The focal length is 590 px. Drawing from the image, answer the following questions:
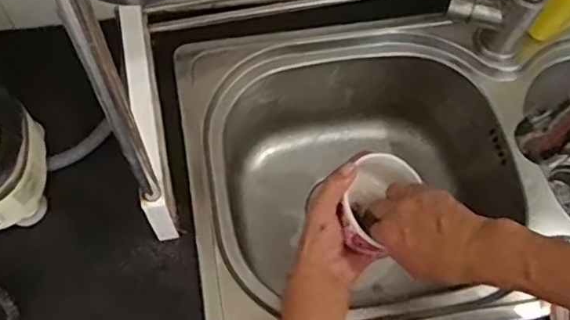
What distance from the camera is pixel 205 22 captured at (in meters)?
0.711

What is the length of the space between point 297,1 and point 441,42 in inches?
7.49

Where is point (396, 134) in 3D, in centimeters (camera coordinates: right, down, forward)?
(16.8, -4.1, 91.3)

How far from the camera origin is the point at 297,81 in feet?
2.801

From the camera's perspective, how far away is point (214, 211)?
0.654 m

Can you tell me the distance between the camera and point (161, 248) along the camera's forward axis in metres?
0.630

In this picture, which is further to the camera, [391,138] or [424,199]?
[391,138]

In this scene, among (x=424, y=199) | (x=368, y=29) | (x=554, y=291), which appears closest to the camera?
(x=554, y=291)

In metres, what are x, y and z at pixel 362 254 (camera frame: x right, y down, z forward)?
(0.078, 0.095, 0.630)

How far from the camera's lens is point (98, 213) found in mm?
631

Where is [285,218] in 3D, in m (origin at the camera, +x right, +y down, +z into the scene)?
(-0.001, 0.080, 0.856)

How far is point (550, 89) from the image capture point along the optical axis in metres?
0.845

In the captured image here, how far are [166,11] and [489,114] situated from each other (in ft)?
1.383

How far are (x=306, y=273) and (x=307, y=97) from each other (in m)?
0.349

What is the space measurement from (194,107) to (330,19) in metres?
0.206

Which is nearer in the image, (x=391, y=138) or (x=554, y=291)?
(x=554, y=291)

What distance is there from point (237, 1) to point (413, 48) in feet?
0.767

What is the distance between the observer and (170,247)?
0.630m

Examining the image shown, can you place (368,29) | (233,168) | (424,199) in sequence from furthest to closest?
(233,168) → (368,29) → (424,199)

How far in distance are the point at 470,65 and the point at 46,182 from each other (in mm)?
524

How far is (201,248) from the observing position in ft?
2.076

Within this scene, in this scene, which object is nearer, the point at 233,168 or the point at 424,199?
the point at 424,199

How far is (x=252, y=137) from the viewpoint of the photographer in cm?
85.3
